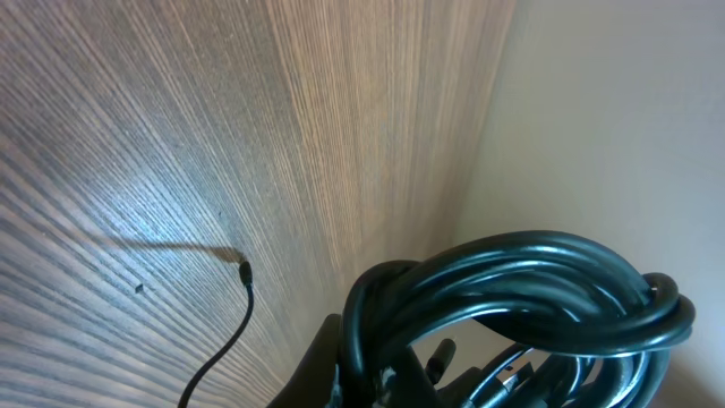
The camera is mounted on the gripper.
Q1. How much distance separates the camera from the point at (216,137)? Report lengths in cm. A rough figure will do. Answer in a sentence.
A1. The camera is 20 centimeters from the point at (216,137).

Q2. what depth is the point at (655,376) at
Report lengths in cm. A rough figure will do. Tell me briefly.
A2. 11 centimeters or so.

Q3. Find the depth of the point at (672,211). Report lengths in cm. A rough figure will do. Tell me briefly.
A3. Around 53 centimeters.

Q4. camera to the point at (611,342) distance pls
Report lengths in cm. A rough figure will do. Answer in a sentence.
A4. It's roughly 10 centimeters from the lens.

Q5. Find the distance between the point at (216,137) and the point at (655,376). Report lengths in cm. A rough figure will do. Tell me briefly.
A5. Around 21 centimeters, point to point.

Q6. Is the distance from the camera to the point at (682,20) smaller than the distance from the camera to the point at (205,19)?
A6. no

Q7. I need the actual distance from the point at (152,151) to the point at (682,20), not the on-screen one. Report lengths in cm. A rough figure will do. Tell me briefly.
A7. About 52 centimeters.

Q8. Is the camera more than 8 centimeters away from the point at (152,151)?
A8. yes

